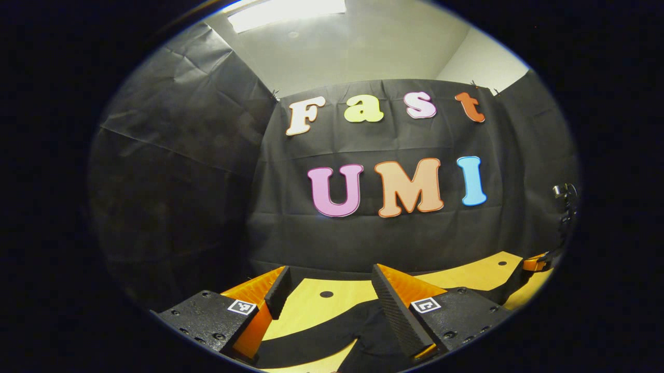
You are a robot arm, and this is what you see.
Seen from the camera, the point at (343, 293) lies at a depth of 50.1 cm.
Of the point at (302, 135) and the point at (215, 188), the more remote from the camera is the point at (302, 135).
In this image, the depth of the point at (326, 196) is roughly 83.6 cm.
